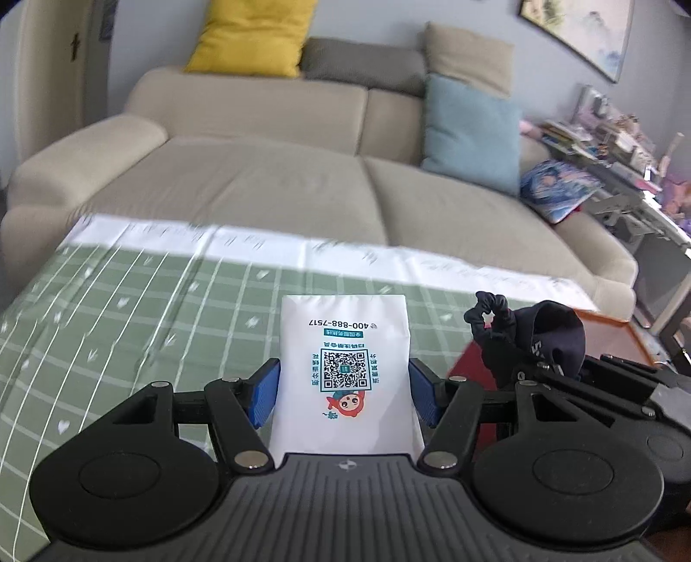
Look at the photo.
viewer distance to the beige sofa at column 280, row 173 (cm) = 74.7
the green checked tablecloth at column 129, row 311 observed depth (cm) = 34.2
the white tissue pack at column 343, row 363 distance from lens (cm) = 14.3
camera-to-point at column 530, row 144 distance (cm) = 120.2
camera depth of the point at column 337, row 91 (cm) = 101.6
